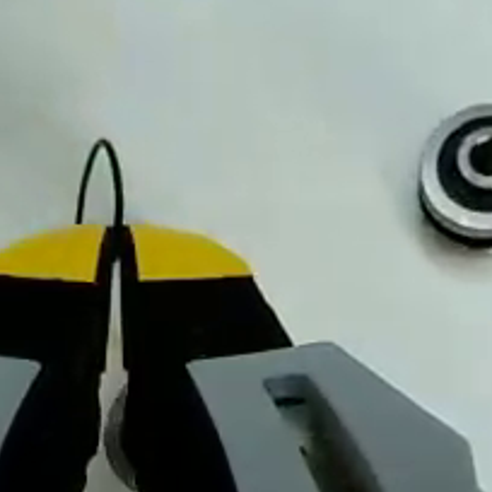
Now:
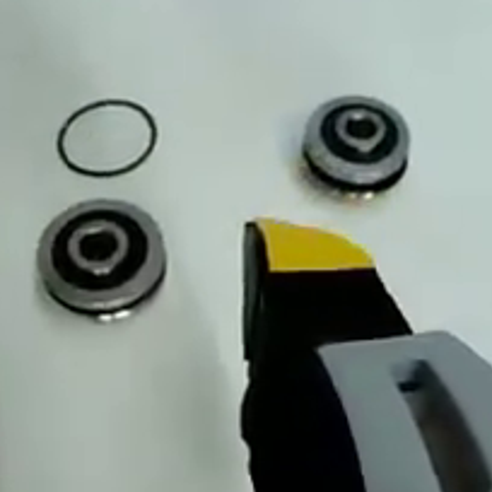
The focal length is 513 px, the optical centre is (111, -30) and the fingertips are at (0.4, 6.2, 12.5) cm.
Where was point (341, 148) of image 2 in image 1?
[470, 191]
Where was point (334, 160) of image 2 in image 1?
[462, 210]
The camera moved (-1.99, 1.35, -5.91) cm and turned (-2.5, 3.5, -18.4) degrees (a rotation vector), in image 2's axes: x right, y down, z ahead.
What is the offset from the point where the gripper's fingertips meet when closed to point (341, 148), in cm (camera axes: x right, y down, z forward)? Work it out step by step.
In image 1: (470, 191)
Lens distortion: too large to triangulate
Depth by eye ≈ 16.5 cm
Right of the camera ≈ 8.3 cm
Down from the camera ≈ 6.4 cm
From the fingertips = (right, down, depth) − fingertips = (8.3, 6.4, 16.5) − (0.4, 6.2, 12.5) = (7.9, 0.2, 4.0) cm
Would the fingertips close on that exact spot? no
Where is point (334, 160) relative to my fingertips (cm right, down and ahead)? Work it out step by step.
In image 1: (462, 210)
Lens distortion: too large to triangulate
Depth by eye ≈ 16.2 cm
Right of the camera ≈ 7.9 cm
Down from the camera ≈ 6.8 cm
From the fingertips = (right, down, depth) − fingertips = (7.9, 6.8, 16.2) − (0.4, 6.2, 12.5) = (7.5, 0.6, 3.7) cm
Would the fingertips close on that exact spot? no
